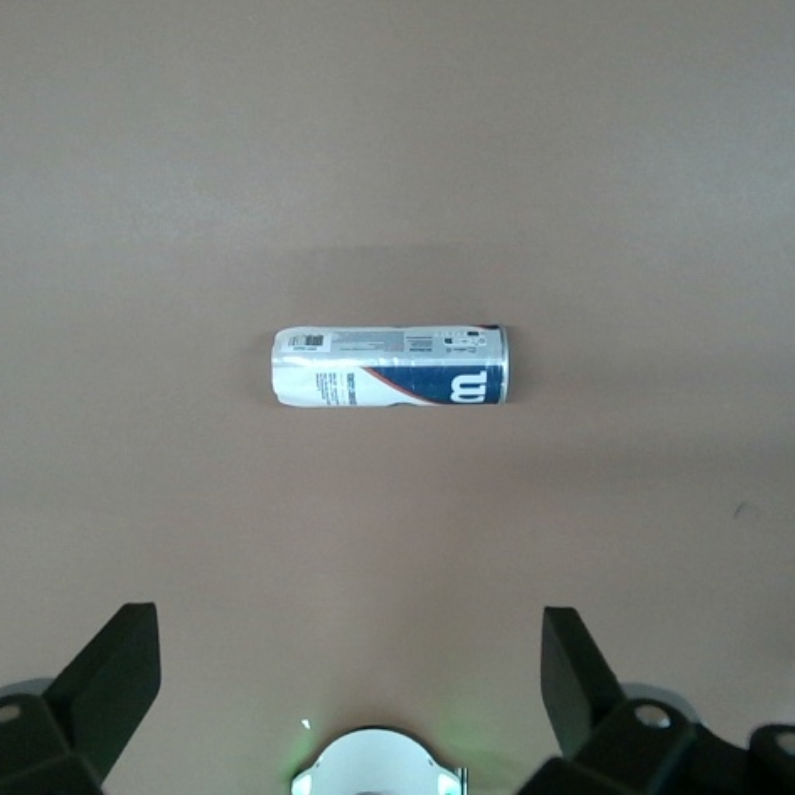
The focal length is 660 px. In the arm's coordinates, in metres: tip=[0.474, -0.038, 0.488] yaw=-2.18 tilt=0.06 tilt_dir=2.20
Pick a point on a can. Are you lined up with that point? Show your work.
Can: pixel (327, 366)
Where the gripper would land: (389, 397)
Error right in the image ≈ -0.054 m
Error up in the image ≈ 0.030 m
Image right, in the arm's axes = (cos(yaw), sin(yaw)) = (cos(-2.18), sin(-2.18)) = (-0.572, -0.820)
Image up, in the arm's axes = (-sin(yaw), cos(yaw)) = (0.820, -0.572)
Move = error right · image right + error up · image up = -0.054 · (-0.572, -0.820) + 0.030 · (0.820, -0.572) = (0.055, 0.027) m
Goal = tip + move = (0.474, -0.038) + (0.055, 0.027) = (0.529, -0.011) m
Length of the move = √(0.055² + 0.027²) = 0.061 m
Lined up (within 0.02 m)? 0.061 ≥ 0.02, so no
